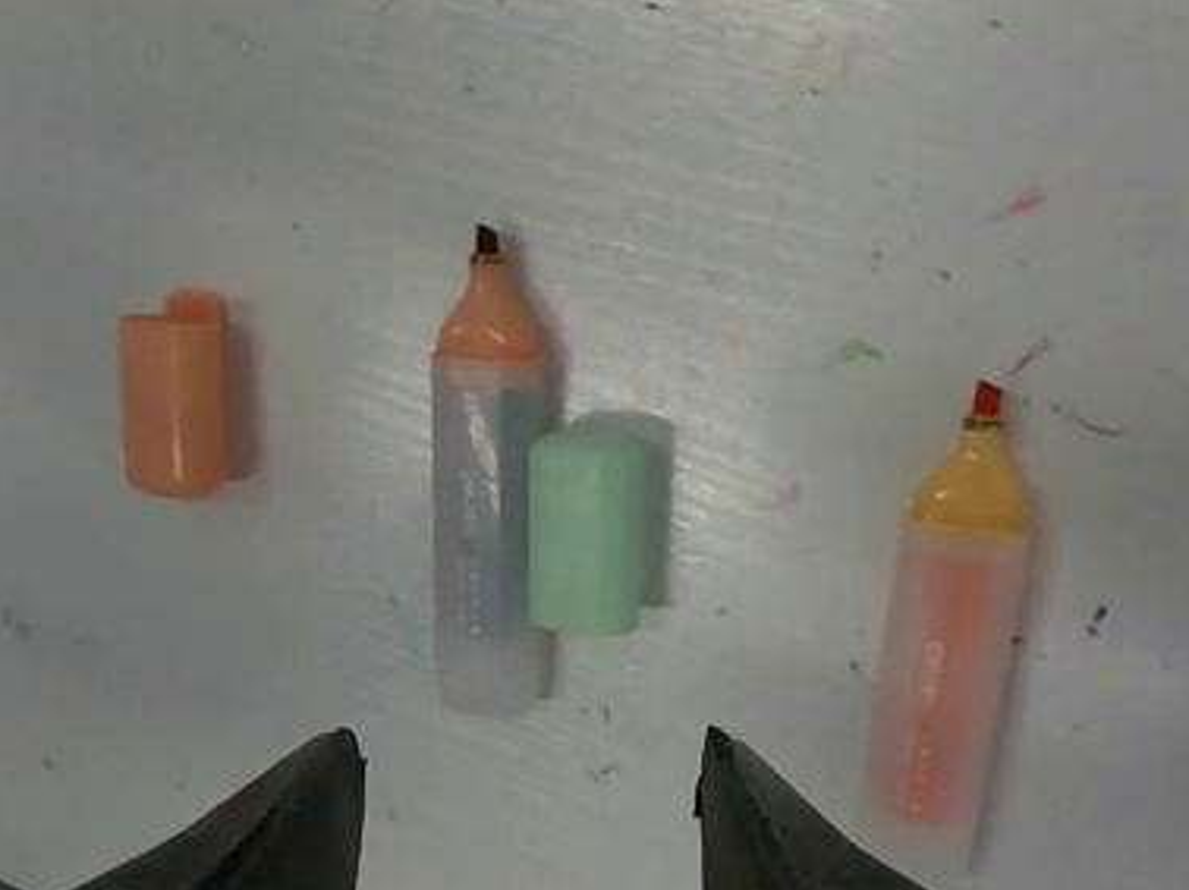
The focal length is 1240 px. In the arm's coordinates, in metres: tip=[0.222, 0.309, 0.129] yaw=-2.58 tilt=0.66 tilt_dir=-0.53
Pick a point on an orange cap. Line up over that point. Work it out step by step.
Orange cap: pixel (177, 350)
Going straight down, the gripper lands at: (746, 543)
Error right in the picture ≈ -0.123 m
Error up in the picture ≈ 0.038 m
Picture right, in the arm's axes = (cos(yaw), sin(yaw)) = (cos(-2.58), sin(-2.58)) = (-0.846, -0.533)
Picture up, in the arm's axes = (-sin(yaw), cos(yaw)) = (0.533, -0.846)
Move = error right × picture right + error up × picture up = -0.123 × (-0.846, -0.533) + 0.038 × (0.533, -0.846) = (0.124, 0.033) m
Goal = tip + move = (0.222, 0.309) + (0.124, 0.033) = (0.346, 0.342) m
Length of the move = √(0.124² + 0.033²) = 0.128 m
Already lined up (within 0.02 m)? 0.128 ≥ 0.02, so no
